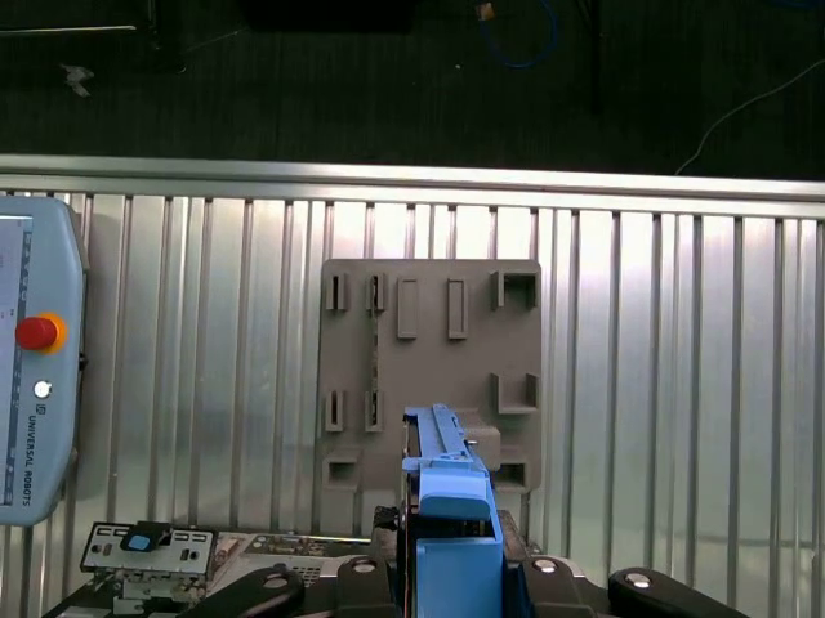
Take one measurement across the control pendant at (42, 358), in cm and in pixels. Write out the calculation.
Physical size ≈ 28.8 cm
Opposite edges: (42, 197), (42, 520)
Apparent size = 520 - 197 = 323 px
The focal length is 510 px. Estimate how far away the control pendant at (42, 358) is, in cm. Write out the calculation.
Depth = focal length · physical size / apparent size = 510 · 28.8 / 323 = 45.5 cm
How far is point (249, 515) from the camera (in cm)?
48.5
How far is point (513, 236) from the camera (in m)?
0.491
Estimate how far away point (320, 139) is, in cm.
131.8
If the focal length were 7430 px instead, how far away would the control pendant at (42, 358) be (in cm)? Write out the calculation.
Depth = focal length · physical size / apparent size = 7430 · 28.8 / 323 = 662.5 cm
